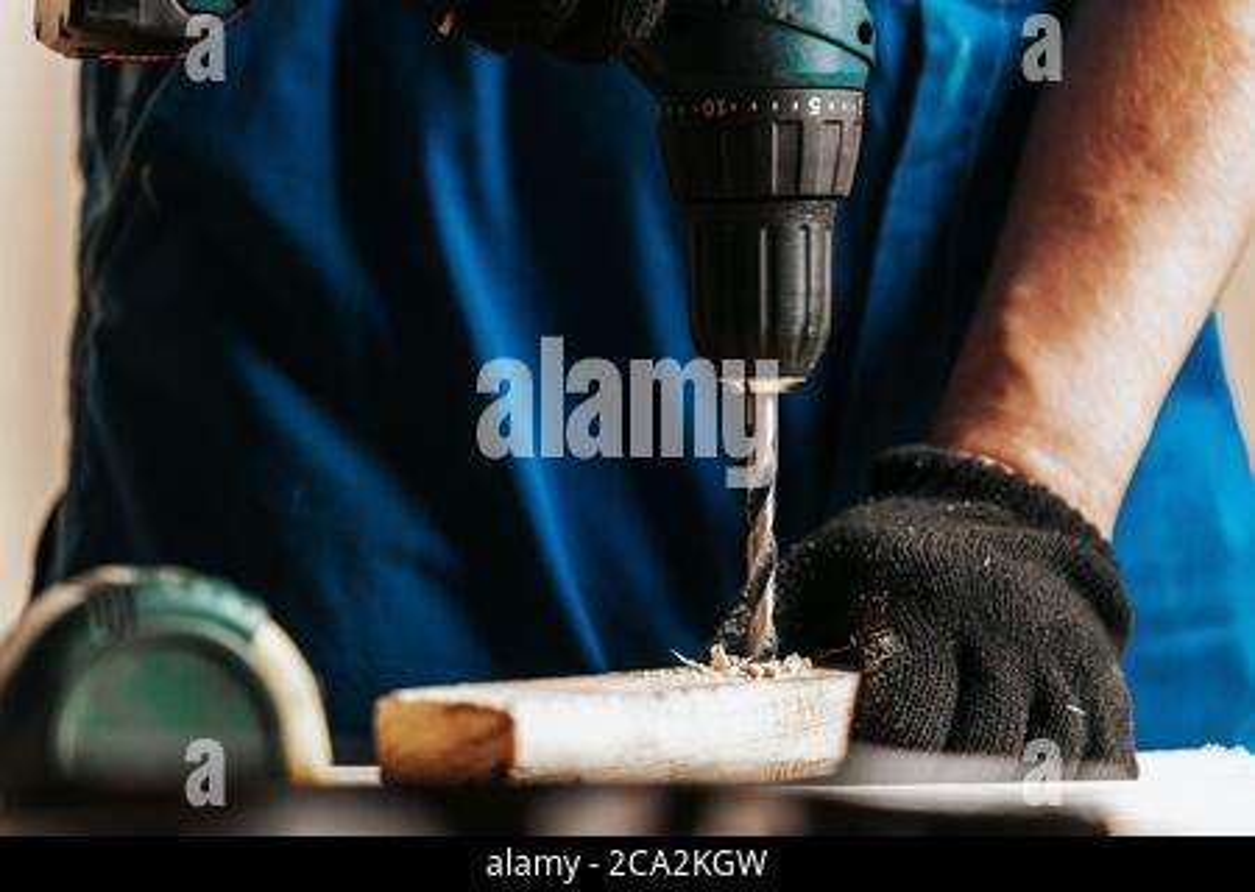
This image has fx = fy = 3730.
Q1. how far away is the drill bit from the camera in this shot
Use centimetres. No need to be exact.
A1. 104

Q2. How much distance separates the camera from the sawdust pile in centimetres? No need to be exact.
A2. 102

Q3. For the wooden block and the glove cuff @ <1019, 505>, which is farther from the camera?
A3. glove cuff

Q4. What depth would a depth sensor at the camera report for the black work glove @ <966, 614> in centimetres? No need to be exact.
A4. 102

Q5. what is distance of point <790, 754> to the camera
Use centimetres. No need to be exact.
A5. 98

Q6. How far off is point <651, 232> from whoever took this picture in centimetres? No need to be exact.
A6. 125

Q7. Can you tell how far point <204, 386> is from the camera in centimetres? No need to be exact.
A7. 128

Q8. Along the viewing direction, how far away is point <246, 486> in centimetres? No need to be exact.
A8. 127

